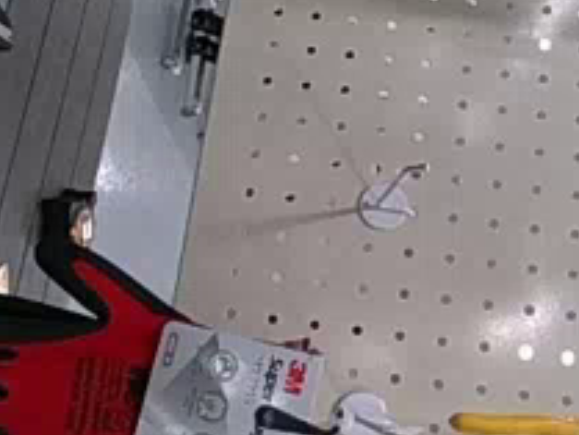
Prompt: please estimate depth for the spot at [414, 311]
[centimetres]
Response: 40.5

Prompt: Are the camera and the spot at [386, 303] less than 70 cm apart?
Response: yes

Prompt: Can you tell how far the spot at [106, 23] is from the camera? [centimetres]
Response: 87.8

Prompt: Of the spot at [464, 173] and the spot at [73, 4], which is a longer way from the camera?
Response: spot at [73, 4]

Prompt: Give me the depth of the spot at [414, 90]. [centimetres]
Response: 44.9

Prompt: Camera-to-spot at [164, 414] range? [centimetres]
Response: 29.5

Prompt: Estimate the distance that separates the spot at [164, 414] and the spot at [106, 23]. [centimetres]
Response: 72.0

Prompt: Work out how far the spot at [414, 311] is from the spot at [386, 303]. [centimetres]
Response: 2.0

